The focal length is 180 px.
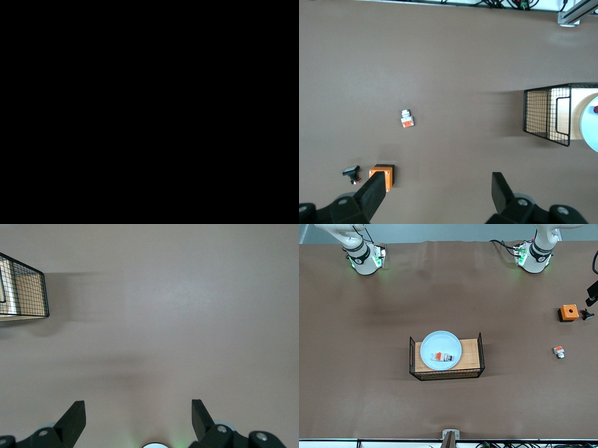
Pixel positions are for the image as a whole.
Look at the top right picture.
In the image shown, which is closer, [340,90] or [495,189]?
[495,189]

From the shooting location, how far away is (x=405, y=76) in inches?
26.21

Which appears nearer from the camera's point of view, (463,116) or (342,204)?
(342,204)

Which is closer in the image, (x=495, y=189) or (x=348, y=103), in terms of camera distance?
(x=495, y=189)

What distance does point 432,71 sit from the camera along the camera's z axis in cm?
66.7

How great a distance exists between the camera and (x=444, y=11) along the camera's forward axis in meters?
0.652

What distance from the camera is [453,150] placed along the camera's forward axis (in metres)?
0.689

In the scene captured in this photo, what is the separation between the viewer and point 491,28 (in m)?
0.660

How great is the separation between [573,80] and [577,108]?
0.689 feet

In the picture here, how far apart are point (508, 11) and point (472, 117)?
41.1 cm

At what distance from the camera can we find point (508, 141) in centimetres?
69.1

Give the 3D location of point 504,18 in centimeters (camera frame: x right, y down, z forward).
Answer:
(20.1, -35.2, 65.9)

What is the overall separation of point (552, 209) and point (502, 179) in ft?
0.134

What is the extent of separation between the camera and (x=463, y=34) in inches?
25.96

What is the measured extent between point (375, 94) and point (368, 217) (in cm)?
59.8

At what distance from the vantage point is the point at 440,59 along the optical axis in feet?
2.179

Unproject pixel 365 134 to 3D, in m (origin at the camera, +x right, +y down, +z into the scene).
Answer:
(-0.317, 0.076, 0.677)
